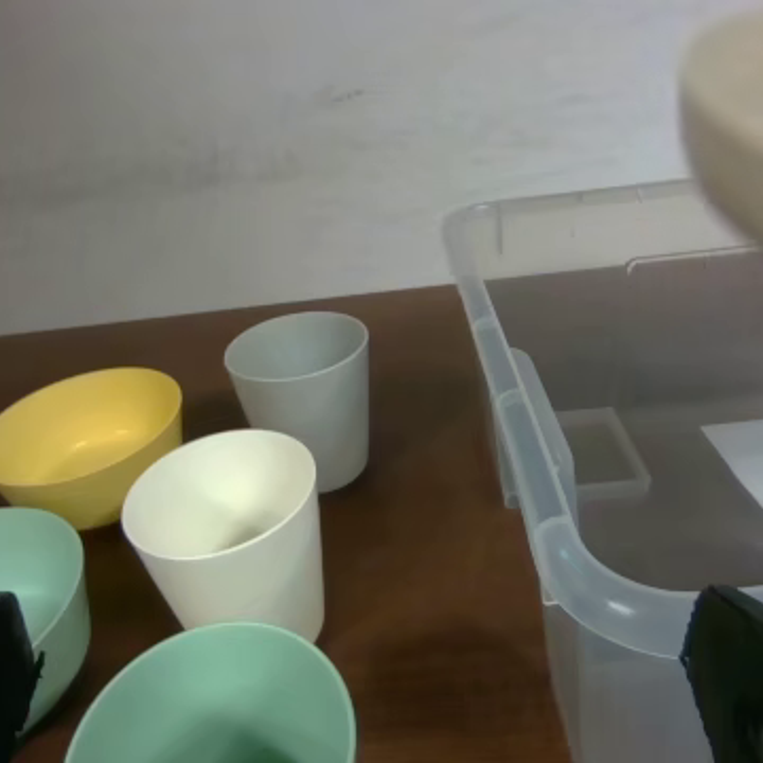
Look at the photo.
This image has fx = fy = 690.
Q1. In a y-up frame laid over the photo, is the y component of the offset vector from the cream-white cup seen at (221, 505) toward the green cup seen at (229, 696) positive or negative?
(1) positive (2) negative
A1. (2)

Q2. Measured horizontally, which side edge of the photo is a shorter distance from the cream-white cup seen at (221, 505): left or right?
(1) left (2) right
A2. (1)

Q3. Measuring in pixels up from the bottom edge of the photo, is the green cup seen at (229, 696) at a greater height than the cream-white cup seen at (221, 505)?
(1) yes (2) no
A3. (2)

